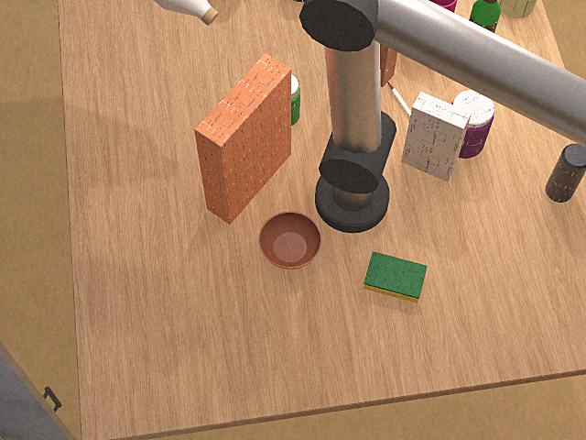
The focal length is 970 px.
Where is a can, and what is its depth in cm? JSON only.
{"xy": [567, 173], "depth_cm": 174.3}
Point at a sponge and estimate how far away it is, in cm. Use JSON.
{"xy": [395, 277], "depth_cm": 173.9}
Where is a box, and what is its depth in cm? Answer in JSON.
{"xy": [245, 137], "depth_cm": 163.2}
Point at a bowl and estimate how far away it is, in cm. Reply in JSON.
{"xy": [290, 239], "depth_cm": 179.6}
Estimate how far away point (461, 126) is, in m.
1.687
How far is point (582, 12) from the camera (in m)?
3.126
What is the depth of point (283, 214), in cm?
178.6
